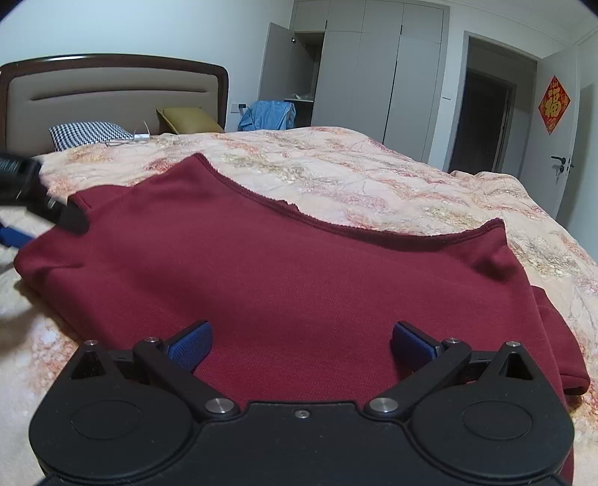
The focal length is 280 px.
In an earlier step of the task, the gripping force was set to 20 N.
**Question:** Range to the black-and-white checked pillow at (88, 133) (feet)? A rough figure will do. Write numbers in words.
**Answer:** three feet

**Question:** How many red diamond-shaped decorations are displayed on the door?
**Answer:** There is one red diamond-shaped decoration on the door.

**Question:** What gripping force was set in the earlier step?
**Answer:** The gripping force was set to 20 N.

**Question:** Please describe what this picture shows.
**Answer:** The picture shows a bedroom in which a dark red garment lies on a bed with a patterned cover in front of a black gripper, with a headboard, a wardrobe and a door in the background.

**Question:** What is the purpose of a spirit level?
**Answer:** A spirit level is used to check whether a surface is perfectly horizontal or vertical.

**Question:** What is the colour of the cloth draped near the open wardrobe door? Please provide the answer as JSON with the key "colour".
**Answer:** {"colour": "blue"}

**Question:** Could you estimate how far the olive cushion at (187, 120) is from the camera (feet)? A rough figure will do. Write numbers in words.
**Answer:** five feet

